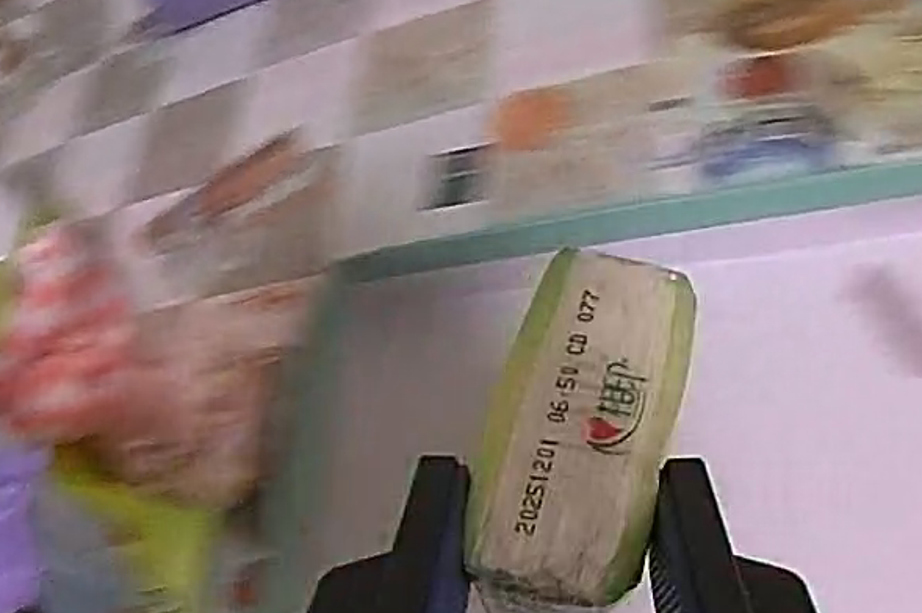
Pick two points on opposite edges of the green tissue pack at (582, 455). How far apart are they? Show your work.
Real span ≈ 2.2 cm
Opposite edges: (482, 432), (659, 474)
Span in pixels = √((659 − 482)² + (474 − 432)²) = 182 px
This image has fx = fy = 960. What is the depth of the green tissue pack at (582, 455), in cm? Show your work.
Depth = focal length × real span ÷ span in pixels = 960 × 2.2 ÷ 182 = 11.6 cm
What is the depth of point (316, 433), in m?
0.29
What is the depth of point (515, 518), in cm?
10.8
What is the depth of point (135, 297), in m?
0.40
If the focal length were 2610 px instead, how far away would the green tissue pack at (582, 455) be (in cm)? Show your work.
Depth = focal length × real span ÷ span in pixels = 2610 × 2.2 ÷ 182 = 31.5 cm
